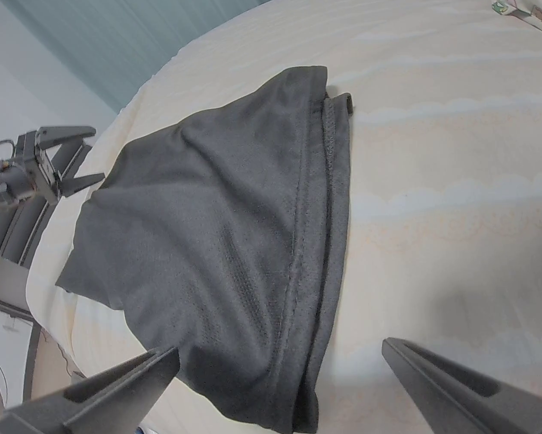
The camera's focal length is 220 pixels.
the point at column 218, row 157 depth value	17 centimetres
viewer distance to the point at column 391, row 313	8 centimetres
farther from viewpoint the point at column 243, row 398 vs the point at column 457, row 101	the point at column 457, row 101
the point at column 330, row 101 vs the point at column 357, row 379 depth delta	7 centimetres
